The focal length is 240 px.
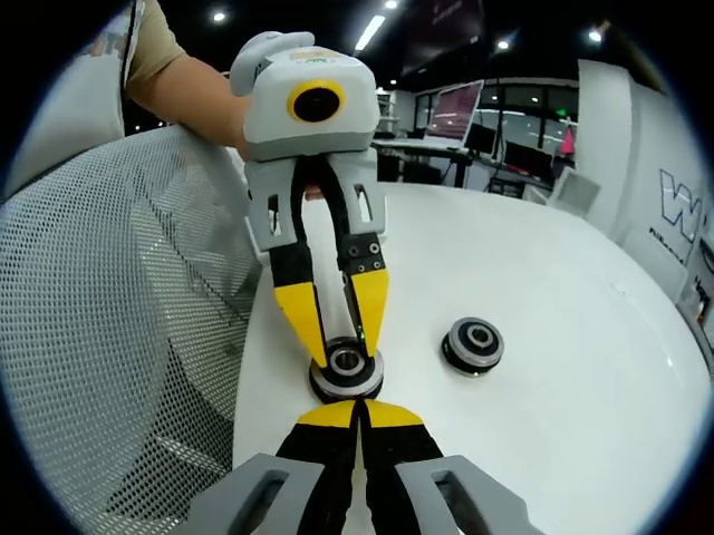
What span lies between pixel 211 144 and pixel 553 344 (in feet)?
1.384

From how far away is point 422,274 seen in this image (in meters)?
0.231

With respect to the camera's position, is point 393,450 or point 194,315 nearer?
point 393,450

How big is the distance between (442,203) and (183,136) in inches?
17.64

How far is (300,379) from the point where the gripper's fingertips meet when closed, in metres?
0.041

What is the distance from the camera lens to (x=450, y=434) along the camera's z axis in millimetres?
108

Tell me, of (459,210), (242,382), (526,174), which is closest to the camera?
(242,382)

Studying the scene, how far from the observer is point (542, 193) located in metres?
1.345

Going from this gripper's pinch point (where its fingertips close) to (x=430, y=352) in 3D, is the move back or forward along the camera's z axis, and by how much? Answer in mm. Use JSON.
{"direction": "forward", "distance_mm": 30}

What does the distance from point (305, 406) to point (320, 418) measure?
4.1cm

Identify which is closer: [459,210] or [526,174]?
[459,210]

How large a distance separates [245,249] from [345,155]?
0.166m

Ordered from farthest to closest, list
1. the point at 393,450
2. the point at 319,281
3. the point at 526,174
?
the point at 526,174 > the point at 319,281 > the point at 393,450

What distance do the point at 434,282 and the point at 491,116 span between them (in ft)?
13.947

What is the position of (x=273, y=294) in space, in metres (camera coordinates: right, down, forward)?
(-0.074, 0.010, 0.194)

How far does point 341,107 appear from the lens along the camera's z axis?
0.097 m

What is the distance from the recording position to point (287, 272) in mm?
116

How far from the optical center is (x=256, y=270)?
0.248 m

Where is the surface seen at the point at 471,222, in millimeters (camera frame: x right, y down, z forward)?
(193, -105, 368)

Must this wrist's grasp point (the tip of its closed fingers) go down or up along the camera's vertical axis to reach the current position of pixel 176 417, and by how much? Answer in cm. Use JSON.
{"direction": "down", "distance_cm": 2.3}

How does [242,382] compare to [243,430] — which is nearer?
[243,430]

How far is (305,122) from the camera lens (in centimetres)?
9.9

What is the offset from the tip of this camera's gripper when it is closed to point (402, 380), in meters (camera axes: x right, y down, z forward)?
(0.022, 0.000, 0.012)

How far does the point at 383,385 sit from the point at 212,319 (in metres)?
0.144

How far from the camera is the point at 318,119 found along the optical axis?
0.325 ft

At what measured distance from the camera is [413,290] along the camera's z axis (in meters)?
0.210

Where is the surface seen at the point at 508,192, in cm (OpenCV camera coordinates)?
(128.6, -78.7, 164.9)
